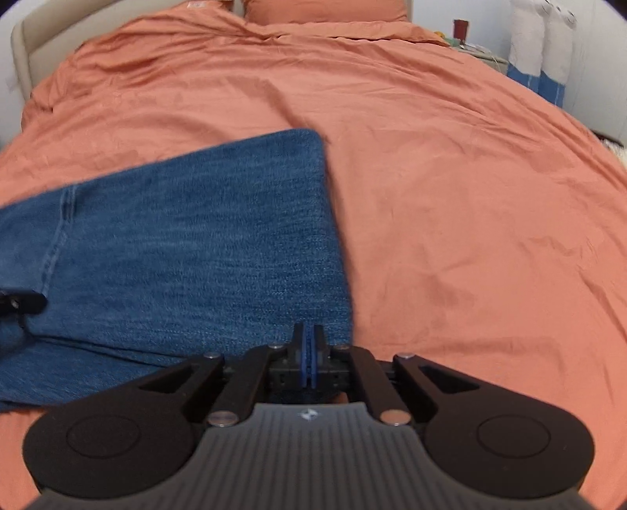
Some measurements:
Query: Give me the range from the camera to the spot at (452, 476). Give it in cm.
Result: roughly 3.7 cm
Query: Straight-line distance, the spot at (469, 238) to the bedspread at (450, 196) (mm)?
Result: roughly 42 mm
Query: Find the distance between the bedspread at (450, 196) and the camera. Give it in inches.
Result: roughly 7.6 in
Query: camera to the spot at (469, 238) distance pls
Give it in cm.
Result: roughly 16.8 cm
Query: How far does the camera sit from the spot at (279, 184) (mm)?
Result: roughly 203 mm
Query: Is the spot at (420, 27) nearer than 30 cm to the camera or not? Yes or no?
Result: no
